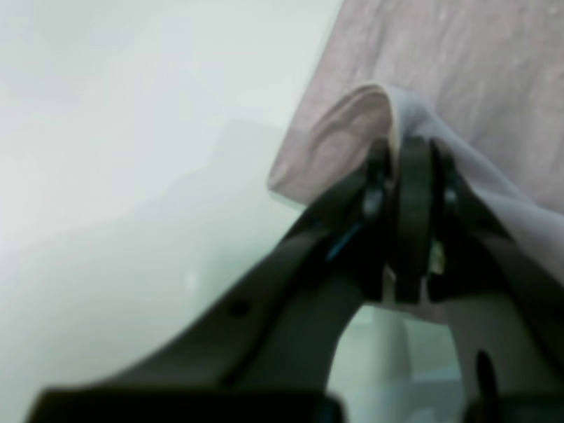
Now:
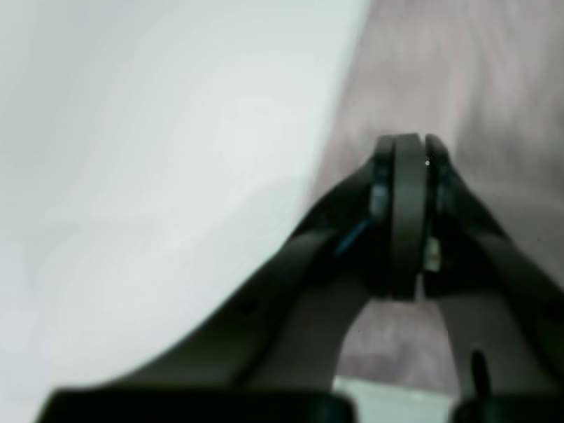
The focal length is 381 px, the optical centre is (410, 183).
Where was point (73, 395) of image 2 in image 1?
on the gripper
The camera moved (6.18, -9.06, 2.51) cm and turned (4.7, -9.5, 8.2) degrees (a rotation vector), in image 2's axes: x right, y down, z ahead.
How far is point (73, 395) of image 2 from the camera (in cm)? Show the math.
In image 1: it moves with the camera, so can't triangulate
Depth: about 4.2 cm
